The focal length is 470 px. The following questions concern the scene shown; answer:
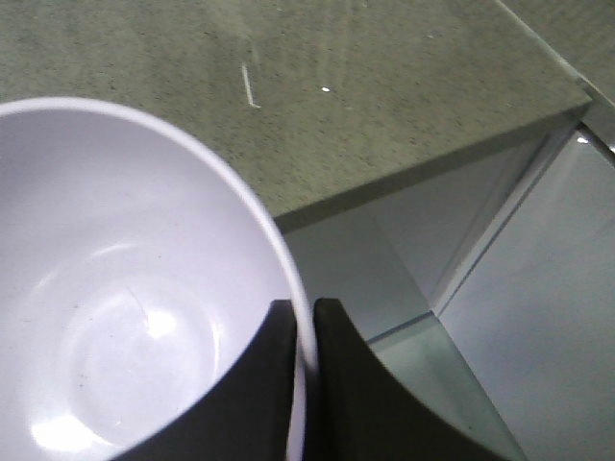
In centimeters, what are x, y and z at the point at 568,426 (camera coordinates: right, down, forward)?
(41.0, 33.3, 75.0)

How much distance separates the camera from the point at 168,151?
13.4cm

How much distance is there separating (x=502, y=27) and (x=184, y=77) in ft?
1.17

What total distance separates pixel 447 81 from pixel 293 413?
44.8 centimetres

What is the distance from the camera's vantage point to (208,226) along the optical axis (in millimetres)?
149

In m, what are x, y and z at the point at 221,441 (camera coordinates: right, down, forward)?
(-0.011, 0.029, 0.061)

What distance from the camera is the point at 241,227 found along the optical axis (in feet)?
0.47

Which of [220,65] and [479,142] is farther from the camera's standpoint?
[220,65]

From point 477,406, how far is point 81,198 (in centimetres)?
112.4

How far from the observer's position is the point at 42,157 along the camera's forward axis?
0.450ft

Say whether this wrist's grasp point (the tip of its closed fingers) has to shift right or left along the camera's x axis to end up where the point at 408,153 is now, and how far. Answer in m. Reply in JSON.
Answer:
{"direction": "right", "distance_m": 0.096}

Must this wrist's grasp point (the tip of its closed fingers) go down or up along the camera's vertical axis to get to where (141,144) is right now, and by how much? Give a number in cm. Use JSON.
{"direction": "up", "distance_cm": 5.0}

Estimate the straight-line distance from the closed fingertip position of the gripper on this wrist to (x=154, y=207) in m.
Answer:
0.07

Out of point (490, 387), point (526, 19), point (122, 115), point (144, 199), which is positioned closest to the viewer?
point (122, 115)

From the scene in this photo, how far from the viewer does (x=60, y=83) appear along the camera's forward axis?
50.5 centimetres

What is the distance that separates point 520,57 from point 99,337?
50.6 centimetres

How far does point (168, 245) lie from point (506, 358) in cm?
84.3

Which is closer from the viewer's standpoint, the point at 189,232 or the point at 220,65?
the point at 189,232

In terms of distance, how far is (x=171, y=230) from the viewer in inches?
6.07

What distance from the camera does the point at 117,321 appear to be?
0.16 metres

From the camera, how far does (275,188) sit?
0.43m

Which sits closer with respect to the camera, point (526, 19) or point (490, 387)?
point (526, 19)

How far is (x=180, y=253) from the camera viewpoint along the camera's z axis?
0.515 ft

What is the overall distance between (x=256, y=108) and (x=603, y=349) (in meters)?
0.53

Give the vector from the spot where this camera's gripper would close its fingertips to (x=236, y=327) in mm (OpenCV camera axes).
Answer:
(-22, 6, 31)

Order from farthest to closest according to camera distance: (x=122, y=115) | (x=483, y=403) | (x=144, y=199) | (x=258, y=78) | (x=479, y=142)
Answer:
(x=483, y=403)
(x=258, y=78)
(x=479, y=142)
(x=144, y=199)
(x=122, y=115)

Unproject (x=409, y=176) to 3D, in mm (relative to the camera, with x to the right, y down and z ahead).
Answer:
(98, -37, 452)
